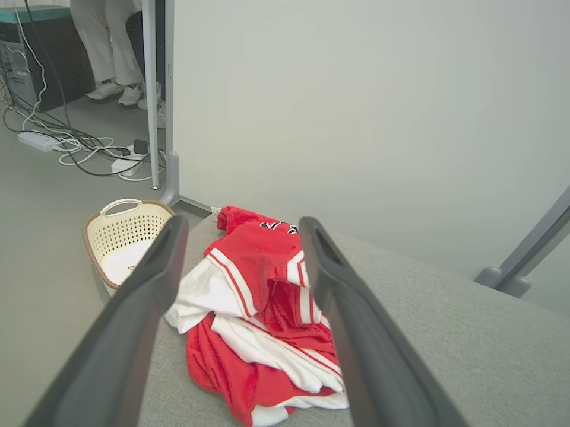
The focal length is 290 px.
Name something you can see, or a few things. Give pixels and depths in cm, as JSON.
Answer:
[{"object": "garment", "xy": [259, 320], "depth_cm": 31.5}, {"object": "power strip", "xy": [37, 141], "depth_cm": 127.8}]

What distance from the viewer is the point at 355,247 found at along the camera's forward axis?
1.757ft

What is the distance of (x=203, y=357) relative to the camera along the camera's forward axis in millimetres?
284

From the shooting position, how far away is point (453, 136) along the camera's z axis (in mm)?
659

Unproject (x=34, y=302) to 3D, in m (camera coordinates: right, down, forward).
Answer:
(-0.690, 0.250, 0.726)

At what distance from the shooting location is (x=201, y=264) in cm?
38.3

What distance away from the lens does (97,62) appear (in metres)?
1.748

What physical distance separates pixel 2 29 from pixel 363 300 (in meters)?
2.105

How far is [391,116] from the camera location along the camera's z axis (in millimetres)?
676

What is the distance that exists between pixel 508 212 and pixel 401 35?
45.8cm

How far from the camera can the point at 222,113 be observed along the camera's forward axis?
0.803 metres

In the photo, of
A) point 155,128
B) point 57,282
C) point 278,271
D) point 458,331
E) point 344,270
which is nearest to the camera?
point 344,270

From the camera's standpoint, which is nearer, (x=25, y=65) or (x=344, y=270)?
(x=344, y=270)

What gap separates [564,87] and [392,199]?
37.9 centimetres

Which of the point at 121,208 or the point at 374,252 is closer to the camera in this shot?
the point at 374,252

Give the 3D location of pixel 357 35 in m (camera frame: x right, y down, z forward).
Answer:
(0.150, -0.373, 0.614)

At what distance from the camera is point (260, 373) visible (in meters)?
0.278

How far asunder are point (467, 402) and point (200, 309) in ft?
1.005
